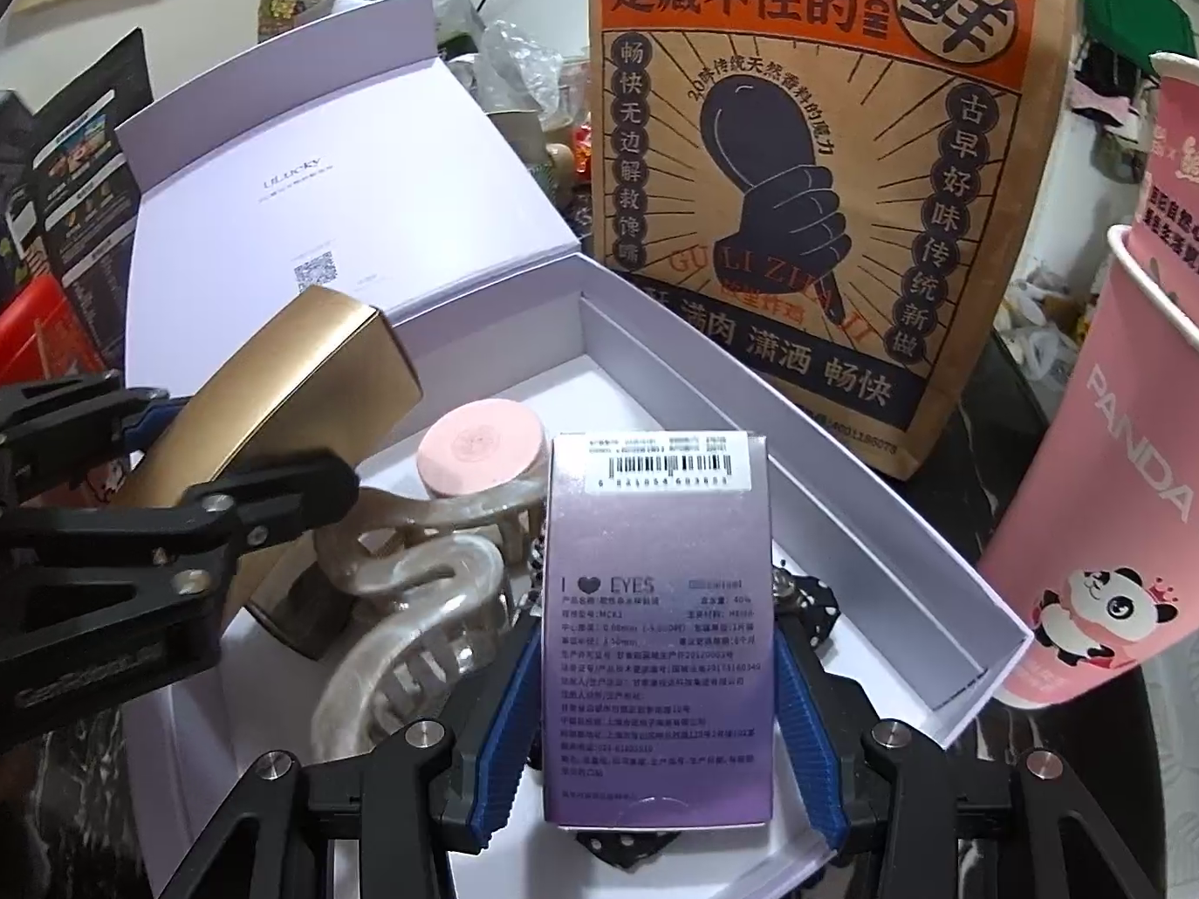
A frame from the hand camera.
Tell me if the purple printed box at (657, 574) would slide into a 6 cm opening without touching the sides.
yes

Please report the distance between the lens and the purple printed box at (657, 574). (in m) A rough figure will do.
about 0.11 m

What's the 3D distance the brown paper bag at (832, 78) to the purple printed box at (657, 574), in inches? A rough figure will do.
about 6 in

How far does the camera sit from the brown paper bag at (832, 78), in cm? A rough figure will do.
about 12 cm

